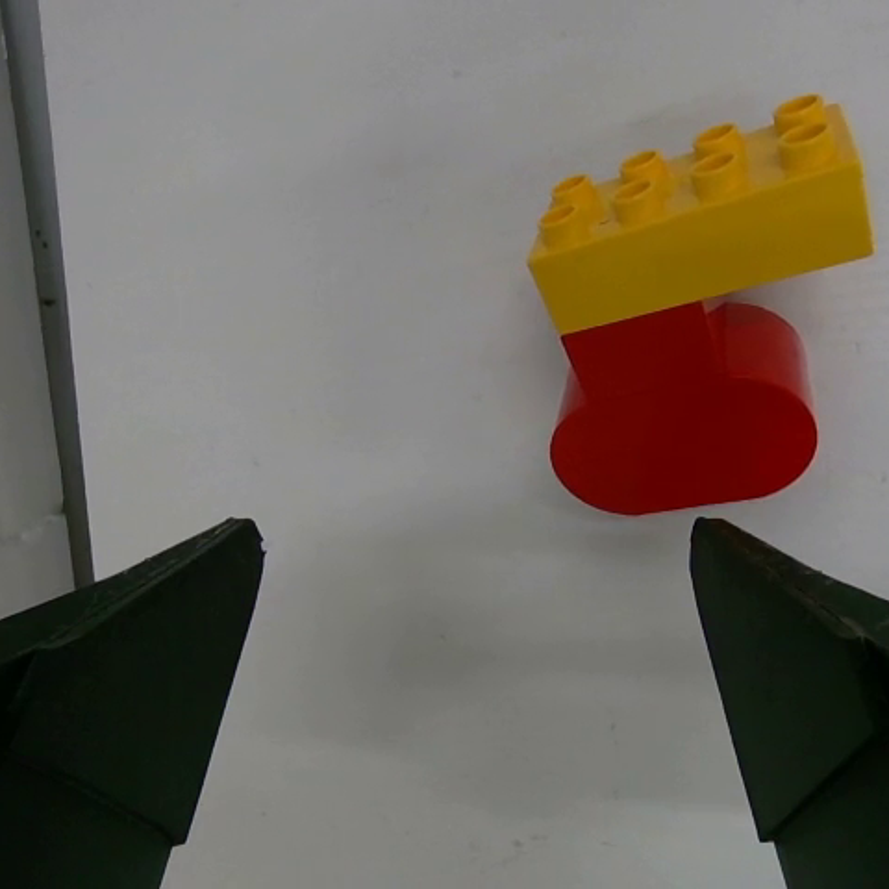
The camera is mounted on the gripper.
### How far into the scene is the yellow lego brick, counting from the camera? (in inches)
5.1 inches

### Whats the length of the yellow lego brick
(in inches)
2.4 inches

